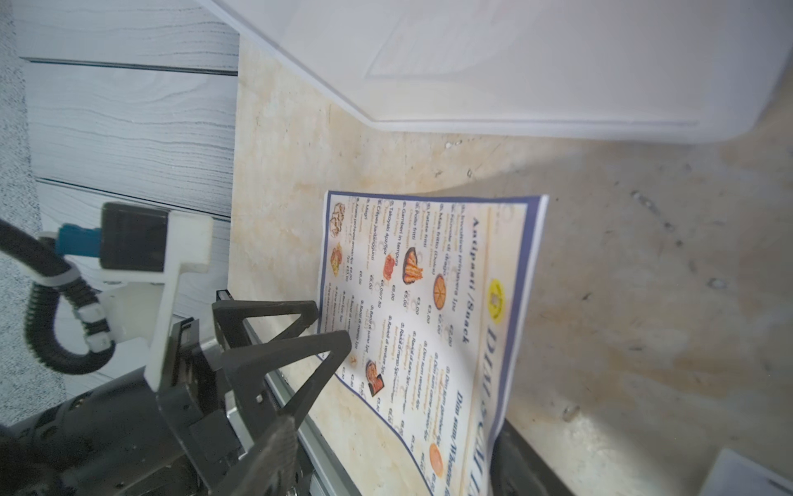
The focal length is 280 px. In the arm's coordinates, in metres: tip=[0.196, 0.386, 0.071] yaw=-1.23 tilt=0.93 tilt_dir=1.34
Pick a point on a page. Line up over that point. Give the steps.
Page: pixel (428, 264)
Spot straight below the gripper: (459, 388)
Offset right in the picture ~ -0.029 m
Offset up in the picture ~ 0.050 m
Picture right, in the arm's axes = (cos(yaw), sin(yaw)) = (cos(-1.23), sin(-1.23)) = (0.334, -0.942)
Picture up, in the arm's axes = (-sin(yaw), cos(yaw)) = (0.942, 0.334)
Move = offset right * picture right + offset up * picture up = -0.029 * (0.334, -0.942) + 0.050 * (0.942, 0.334) = (0.037, 0.044) m
New position = tip + move = (0.196, 0.386) + (0.037, 0.044) = (0.233, 0.430) m
Length of the move = sqrt(0.037**2 + 0.044**2) = 0.057 m
Lined up already (within 0.02 m)? 0.057 >= 0.02, so no
